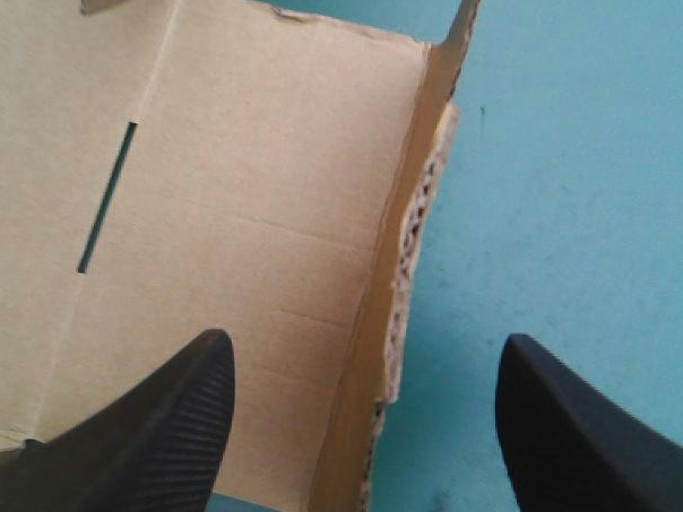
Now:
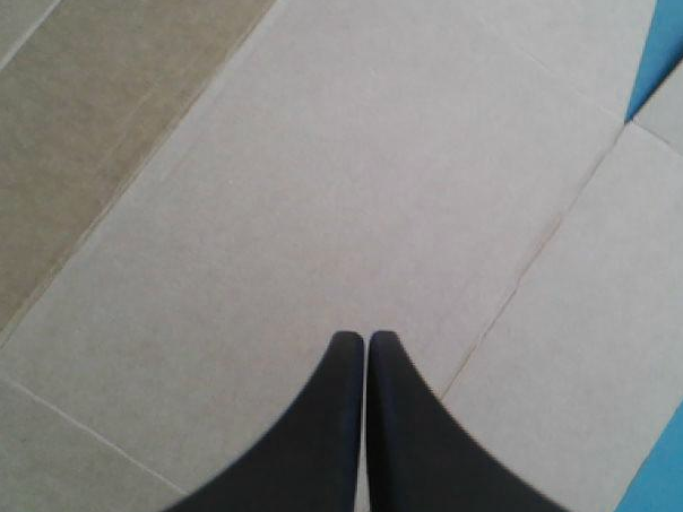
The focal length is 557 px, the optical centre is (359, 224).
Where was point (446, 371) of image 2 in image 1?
out of view
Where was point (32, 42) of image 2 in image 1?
out of view
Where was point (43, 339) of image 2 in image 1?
out of view
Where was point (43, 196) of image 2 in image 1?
out of view
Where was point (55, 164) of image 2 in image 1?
out of view
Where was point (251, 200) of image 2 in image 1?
out of view
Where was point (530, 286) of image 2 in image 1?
out of view
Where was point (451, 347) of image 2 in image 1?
out of view
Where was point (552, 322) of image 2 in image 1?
out of view
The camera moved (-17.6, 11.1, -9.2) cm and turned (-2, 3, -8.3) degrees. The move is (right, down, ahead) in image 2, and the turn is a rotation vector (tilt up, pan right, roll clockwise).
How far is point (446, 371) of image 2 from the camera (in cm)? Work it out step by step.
Same point in image 1: out of view, so can't triangulate
Depth by eye ≈ 27.4 cm
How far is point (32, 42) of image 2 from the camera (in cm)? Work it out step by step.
Same point in image 1: out of view, so can't triangulate
Depth by eye ≈ 27.8 cm
